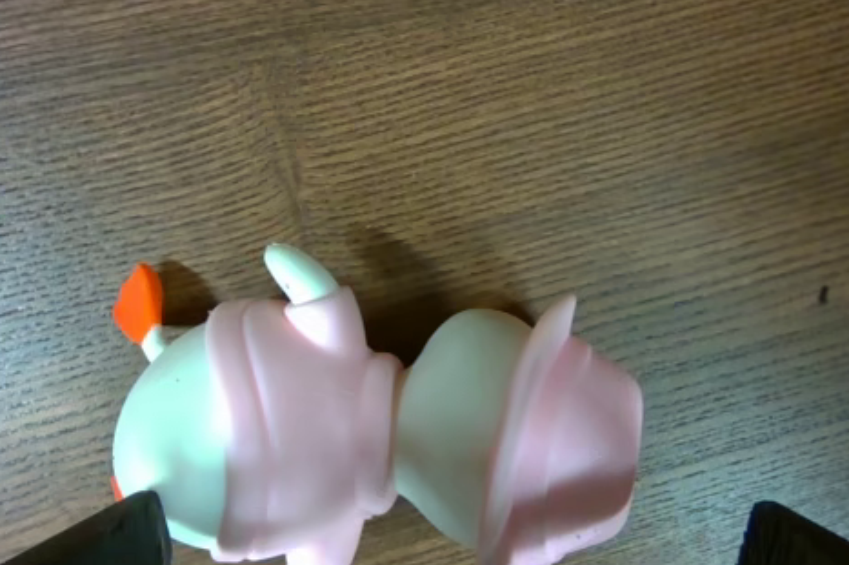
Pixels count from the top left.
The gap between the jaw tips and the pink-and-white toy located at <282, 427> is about 0.04 m.
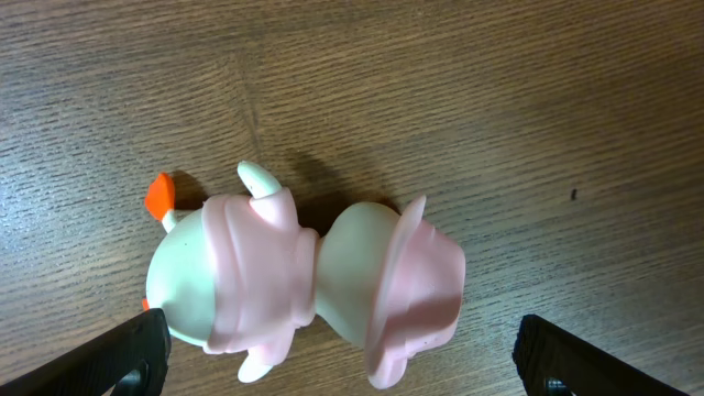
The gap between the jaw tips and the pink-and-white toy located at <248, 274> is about 0.04 m.
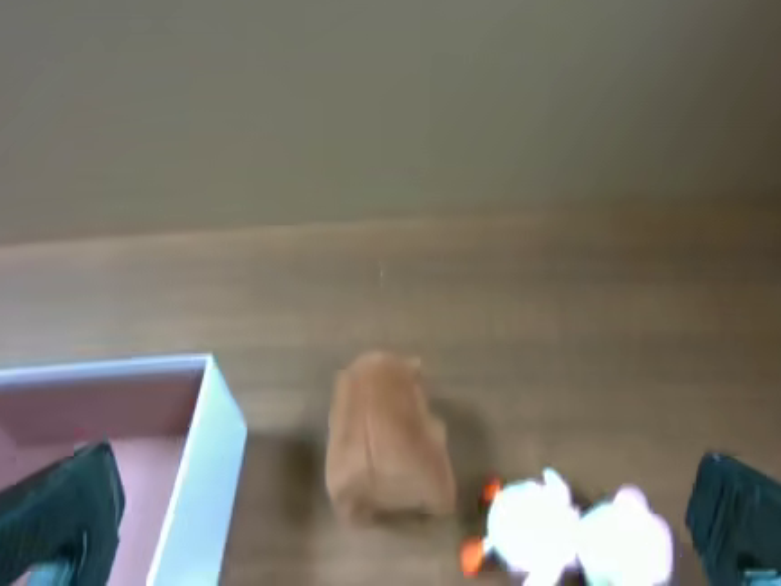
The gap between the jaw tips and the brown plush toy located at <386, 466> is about 0.27 m.
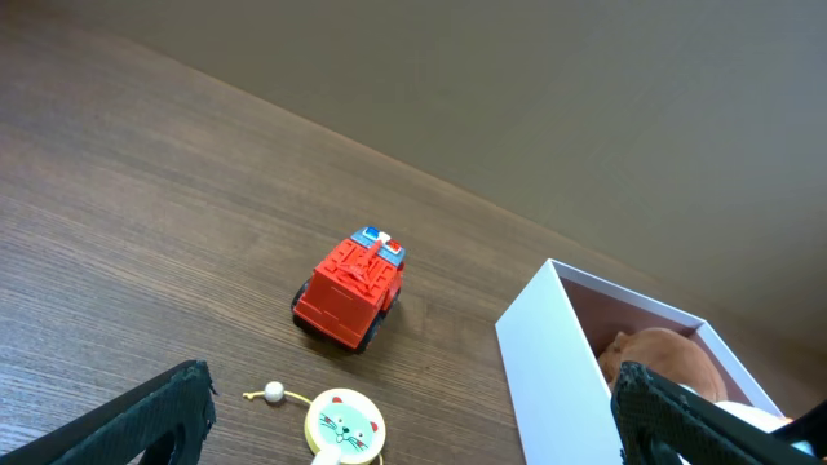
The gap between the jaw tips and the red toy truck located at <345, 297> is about 0.18 m.
